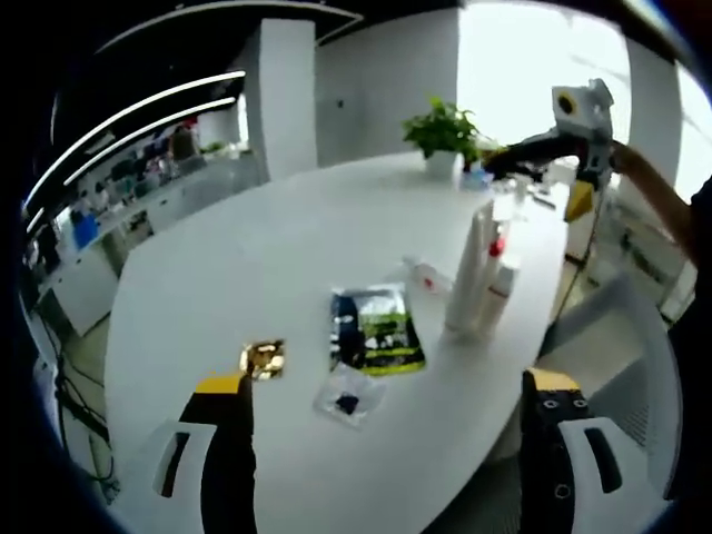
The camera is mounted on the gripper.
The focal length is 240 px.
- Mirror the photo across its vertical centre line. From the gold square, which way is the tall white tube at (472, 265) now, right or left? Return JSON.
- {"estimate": "left"}
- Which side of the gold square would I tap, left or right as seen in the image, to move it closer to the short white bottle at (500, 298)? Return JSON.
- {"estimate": "left"}
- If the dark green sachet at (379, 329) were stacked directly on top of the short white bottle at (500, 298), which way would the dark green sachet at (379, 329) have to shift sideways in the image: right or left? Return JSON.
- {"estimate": "right"}
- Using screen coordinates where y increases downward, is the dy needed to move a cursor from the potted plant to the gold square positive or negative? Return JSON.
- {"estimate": "positive"}
